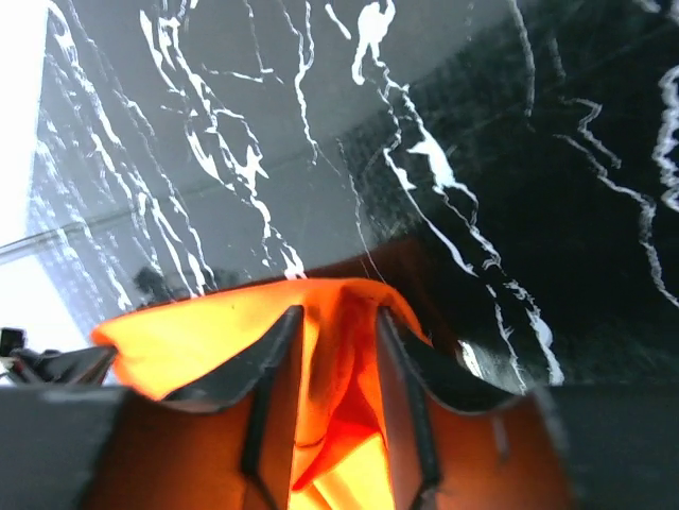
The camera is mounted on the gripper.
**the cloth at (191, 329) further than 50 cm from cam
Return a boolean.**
false

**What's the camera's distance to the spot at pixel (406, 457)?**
9.2 cm

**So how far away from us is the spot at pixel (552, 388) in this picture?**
3.6 cm

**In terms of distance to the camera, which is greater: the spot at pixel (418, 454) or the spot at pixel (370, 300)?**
the spot at pixel (370, 300)

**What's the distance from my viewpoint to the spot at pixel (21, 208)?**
66.6 cm

